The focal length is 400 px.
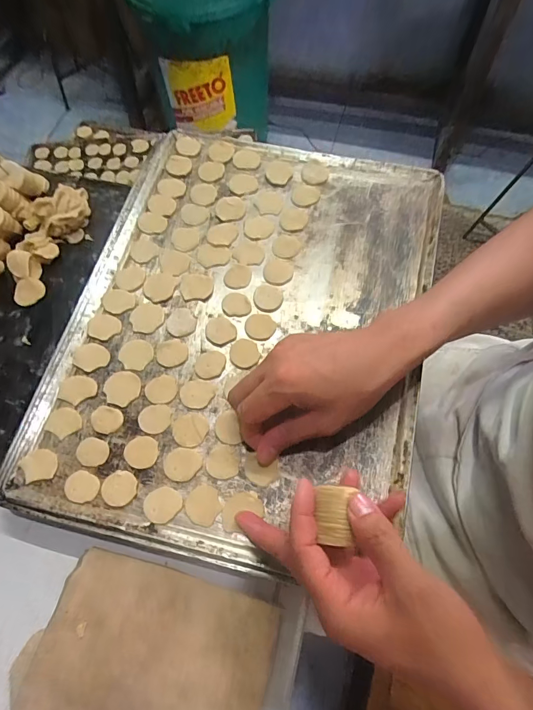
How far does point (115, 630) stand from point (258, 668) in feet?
0.363

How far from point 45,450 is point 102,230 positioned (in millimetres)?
286

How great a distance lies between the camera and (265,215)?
1.548ft

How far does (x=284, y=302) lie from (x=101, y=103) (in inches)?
86.14

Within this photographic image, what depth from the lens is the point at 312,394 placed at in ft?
0.933

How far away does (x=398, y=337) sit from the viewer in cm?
30.7

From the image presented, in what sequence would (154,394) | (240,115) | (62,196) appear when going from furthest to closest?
1. (240,115)
2. (62,196)
3. (154,394)

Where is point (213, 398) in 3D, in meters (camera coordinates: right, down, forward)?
(-0.049, 0.044, 0.365)

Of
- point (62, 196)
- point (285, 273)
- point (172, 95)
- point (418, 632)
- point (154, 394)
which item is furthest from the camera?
point (172, 95)

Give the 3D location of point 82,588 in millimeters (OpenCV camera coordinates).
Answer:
(-144, 184, 284)

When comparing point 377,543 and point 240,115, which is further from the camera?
point 240,115

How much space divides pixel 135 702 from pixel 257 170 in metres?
0.531

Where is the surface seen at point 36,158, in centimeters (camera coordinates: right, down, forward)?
(-45.8, -37.7, 84.9)

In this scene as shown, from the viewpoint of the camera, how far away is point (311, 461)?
1.089ft

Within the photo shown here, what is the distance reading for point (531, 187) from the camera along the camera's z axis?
167.1 cm

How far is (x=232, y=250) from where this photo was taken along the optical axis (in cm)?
44.9

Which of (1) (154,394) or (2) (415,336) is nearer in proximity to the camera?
(2) (415,336)

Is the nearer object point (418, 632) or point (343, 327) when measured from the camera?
point (418, 632)

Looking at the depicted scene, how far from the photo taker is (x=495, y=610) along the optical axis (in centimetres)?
34.1

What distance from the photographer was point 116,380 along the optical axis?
0.372 meters

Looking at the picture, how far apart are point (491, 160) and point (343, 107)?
67.5cm

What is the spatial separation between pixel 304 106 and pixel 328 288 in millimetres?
1874

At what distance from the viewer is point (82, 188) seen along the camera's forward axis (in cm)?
52.1
